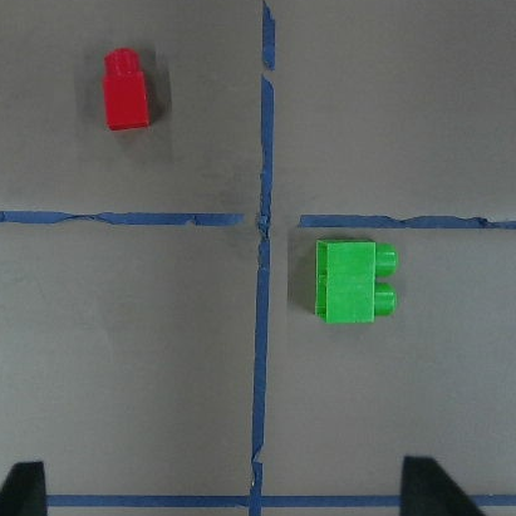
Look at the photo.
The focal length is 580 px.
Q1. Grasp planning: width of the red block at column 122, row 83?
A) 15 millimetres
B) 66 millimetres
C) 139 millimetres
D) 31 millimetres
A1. D)

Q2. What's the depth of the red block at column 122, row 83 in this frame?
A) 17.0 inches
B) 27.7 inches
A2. A)

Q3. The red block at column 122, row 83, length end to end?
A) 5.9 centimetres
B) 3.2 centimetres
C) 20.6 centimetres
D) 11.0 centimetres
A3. A)

